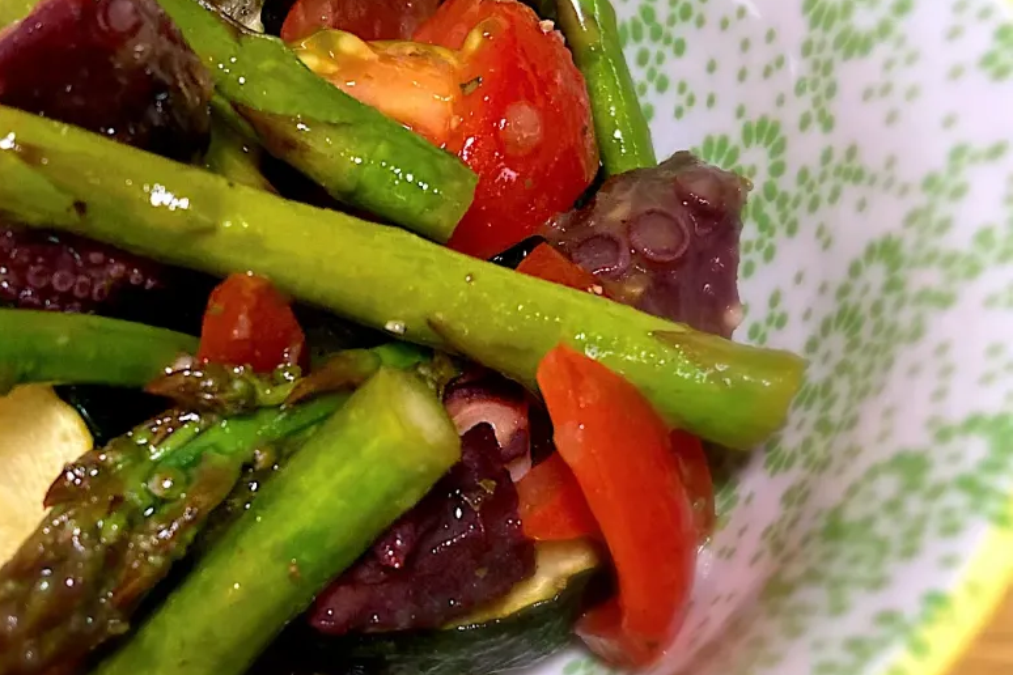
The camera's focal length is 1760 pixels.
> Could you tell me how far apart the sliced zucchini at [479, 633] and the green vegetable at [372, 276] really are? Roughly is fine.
3 centimeters
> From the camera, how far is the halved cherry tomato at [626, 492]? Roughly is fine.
14 centimeters
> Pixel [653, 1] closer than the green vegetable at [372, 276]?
no
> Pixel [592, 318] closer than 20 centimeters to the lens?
yes
